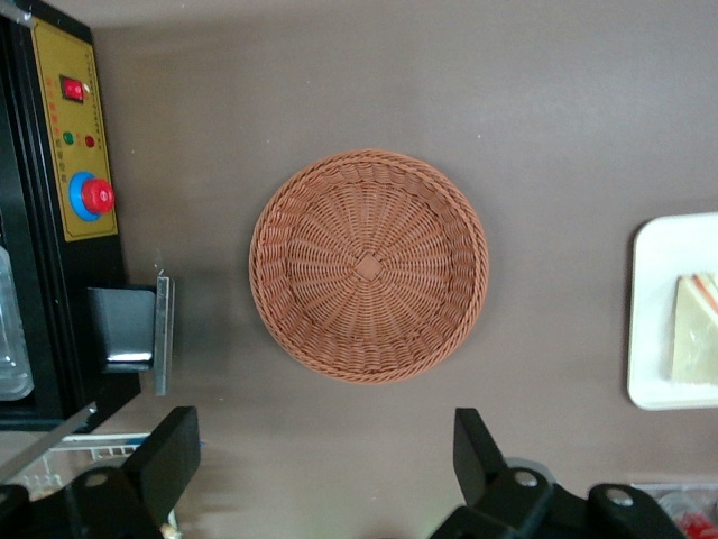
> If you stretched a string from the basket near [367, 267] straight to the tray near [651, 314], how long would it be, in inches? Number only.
15
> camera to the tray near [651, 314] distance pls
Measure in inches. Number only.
23
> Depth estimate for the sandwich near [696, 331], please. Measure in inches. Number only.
23
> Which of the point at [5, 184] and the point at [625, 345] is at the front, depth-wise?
point at [5, 184]
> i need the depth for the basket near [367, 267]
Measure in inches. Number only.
23
